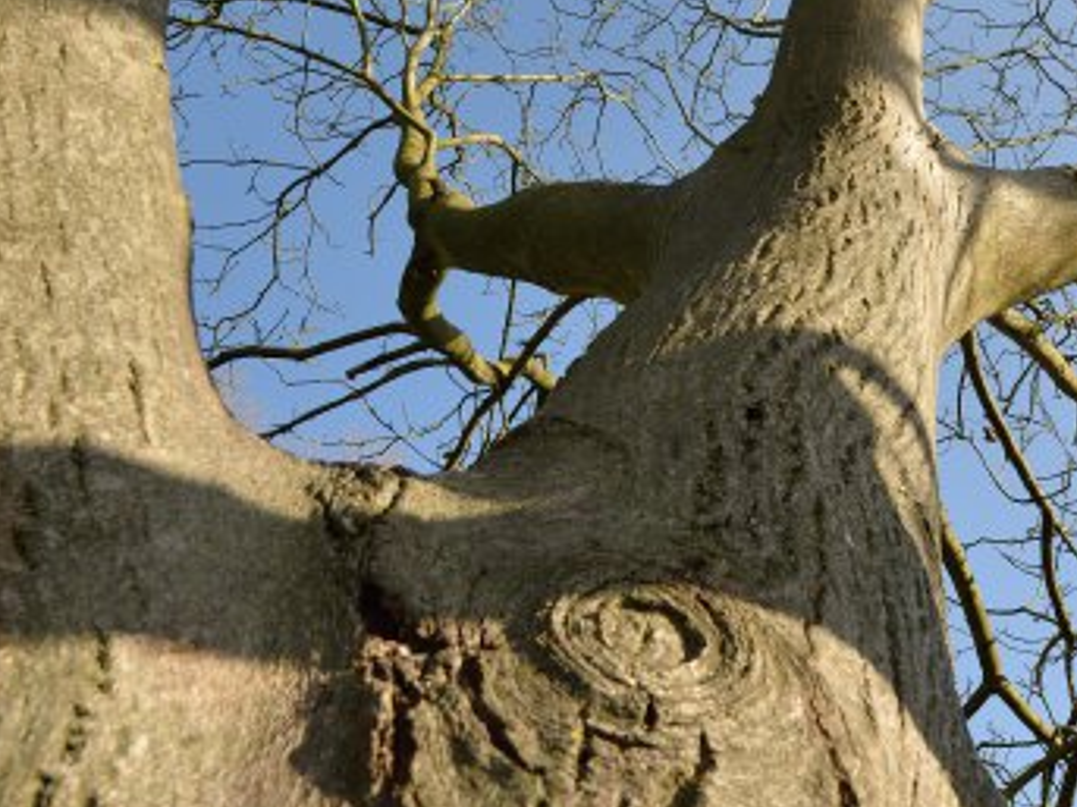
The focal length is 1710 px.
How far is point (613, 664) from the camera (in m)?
1.224
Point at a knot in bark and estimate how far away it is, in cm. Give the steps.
Location: (651, 651)
Edge pixels: (547, 626), (755, 673)
Size in the image = sqrt((755 - 547)^2 + (673 - 626)^2) = 213 px
Physical size: about 15.4 cm
Distance from the camera = focal length * physical size / size in the image = 1710 * 15.4 / 213 = 123.6 cm
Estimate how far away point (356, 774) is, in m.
1.130
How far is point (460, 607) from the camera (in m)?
1.255
